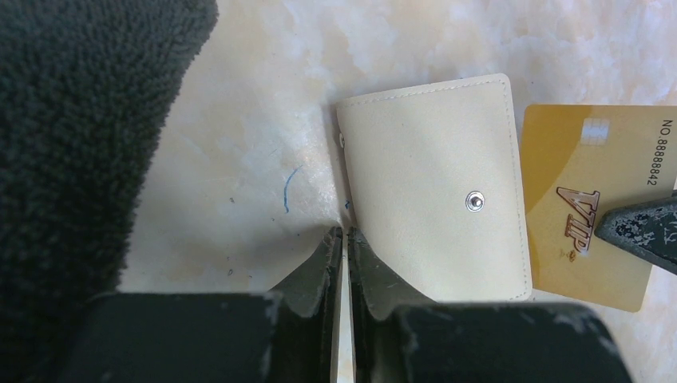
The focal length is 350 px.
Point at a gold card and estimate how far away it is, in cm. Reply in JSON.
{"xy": [598, 153], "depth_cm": 14.1}
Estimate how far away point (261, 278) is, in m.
0.143
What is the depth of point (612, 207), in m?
0.141
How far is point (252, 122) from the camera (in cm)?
13.9
